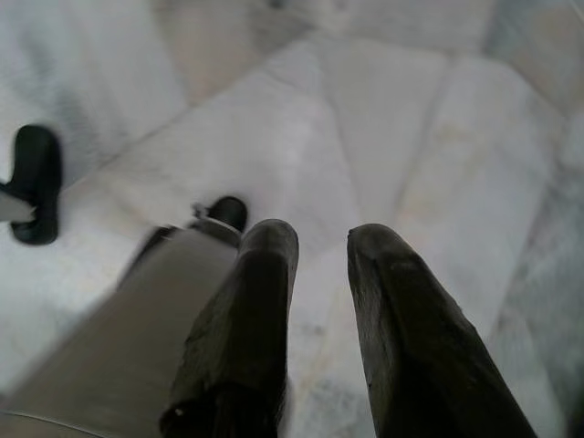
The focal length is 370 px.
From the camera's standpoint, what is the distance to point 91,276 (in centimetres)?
64.3

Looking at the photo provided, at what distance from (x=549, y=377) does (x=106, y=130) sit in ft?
3.370

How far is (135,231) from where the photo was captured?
634mm

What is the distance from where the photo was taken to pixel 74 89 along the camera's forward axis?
0.588 m

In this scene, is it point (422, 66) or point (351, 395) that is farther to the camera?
point (351, 395)

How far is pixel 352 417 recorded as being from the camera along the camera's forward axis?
0.733 m

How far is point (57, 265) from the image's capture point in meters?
0.636

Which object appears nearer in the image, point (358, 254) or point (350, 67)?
point (358, 254)

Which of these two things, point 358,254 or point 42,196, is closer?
point 358,254

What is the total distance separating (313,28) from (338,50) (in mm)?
53

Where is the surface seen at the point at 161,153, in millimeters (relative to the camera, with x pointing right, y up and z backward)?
(-216, 105, -614)

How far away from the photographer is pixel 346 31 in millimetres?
603

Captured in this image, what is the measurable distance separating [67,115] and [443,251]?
693mm

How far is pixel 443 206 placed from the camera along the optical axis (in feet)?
2.197

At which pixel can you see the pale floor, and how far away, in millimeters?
(364,118), 628 millimeters

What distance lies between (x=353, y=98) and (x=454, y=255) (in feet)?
1.140

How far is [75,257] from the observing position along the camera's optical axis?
0.635m

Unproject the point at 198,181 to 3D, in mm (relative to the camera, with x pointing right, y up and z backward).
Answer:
(-156, 60, -626)
